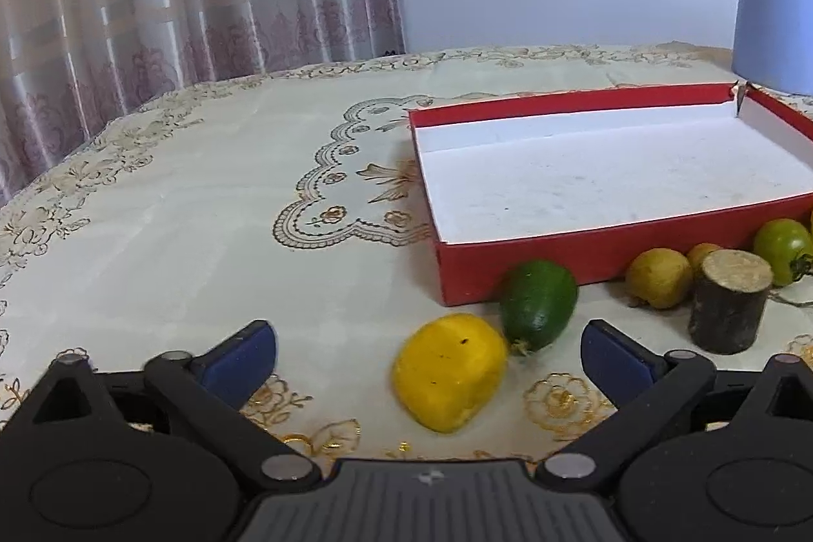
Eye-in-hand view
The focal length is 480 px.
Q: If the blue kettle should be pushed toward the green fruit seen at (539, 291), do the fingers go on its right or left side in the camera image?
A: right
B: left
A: A
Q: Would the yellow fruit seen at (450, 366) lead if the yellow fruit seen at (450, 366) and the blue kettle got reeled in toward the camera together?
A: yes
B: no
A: A
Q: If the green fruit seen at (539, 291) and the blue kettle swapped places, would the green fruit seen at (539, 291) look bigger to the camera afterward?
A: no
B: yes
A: A
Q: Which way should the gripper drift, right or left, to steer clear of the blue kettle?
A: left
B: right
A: A
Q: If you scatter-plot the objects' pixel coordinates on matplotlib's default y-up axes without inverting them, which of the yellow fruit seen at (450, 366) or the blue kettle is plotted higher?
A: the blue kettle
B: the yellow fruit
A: B
